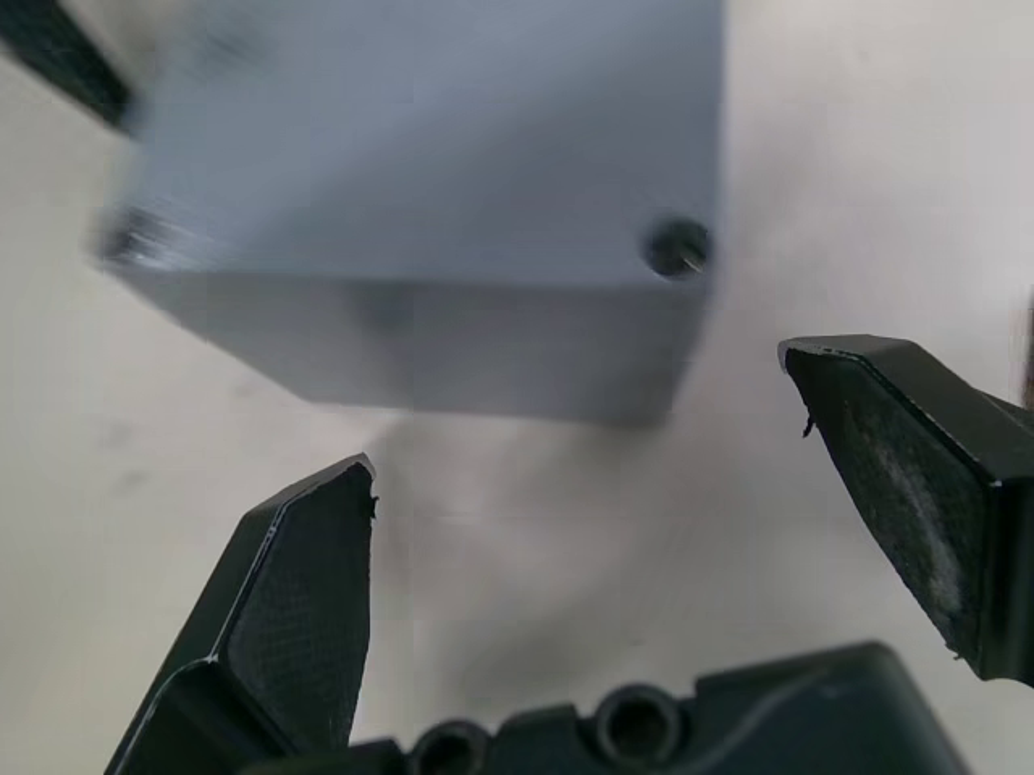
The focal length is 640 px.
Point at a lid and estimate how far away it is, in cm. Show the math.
Position in the image: (437, 138)
Endpoints: (119, 197), (717, 215)
Size in pixels = √((717 - 119)² + (215 - 197)²) = 598 px
Actual size ≈ 7.5 cm
Distance = focal length · actual size / size in pixels = 640 · 7.5 / 598 = 8.0 cm
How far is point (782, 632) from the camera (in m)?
0.099
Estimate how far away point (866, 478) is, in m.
0.083
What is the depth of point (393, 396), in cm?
11.6
